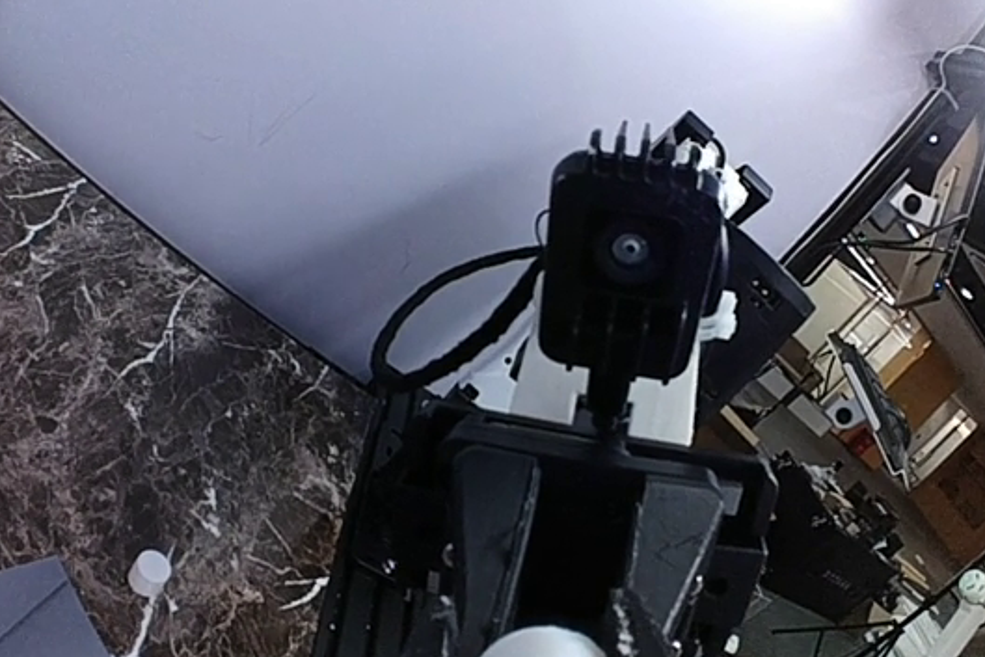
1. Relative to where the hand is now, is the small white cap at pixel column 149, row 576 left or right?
left
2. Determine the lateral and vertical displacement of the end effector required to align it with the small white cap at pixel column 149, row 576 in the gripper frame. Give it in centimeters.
22.8 cm to the left; 20.4 cm down
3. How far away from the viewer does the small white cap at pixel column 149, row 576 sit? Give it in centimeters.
around 31.5 cm
